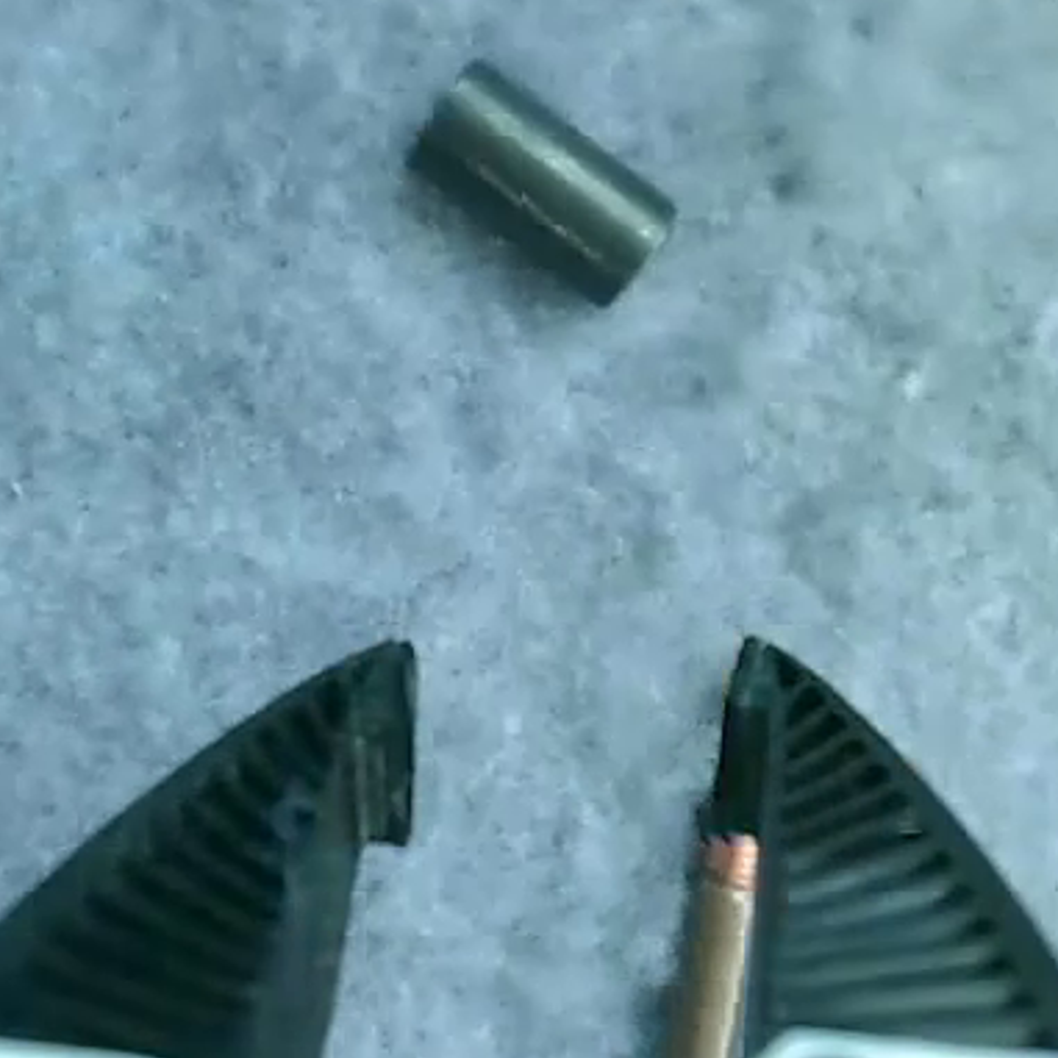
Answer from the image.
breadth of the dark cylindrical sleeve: 17 millimeters
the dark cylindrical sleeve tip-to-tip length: 35 millimeters
